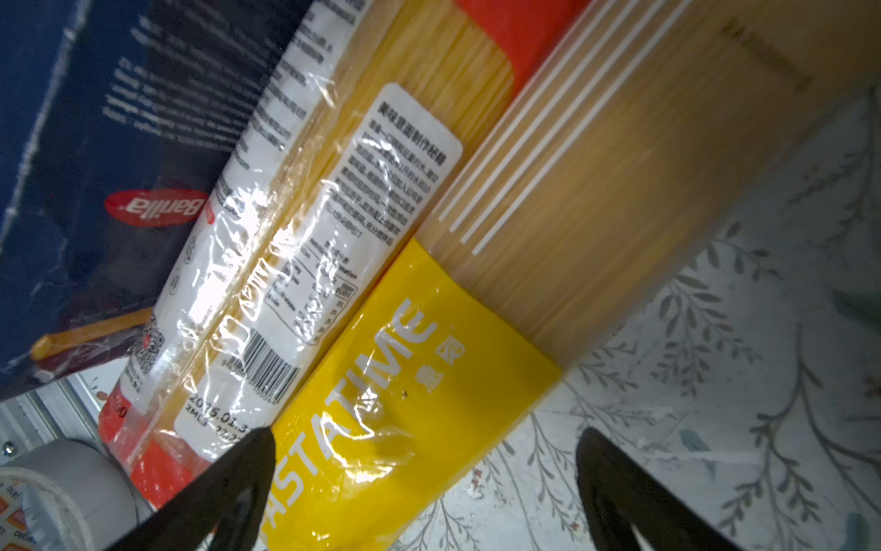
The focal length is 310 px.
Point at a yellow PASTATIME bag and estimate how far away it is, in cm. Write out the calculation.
Position in the image: (429, 377)
Edges: (315, 371), (447, 487)
Apparent size = sqrt((447 - 315)**2 + (487 - 371)**2) = 176 px
Actual size ~ 6.9 cm
Distance = focal length * actual size / apparent size = 310 * 6.9 / 176 = 12.2 cm
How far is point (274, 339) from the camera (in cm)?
12.7
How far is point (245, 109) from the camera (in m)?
0.119
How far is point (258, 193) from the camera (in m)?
0.115
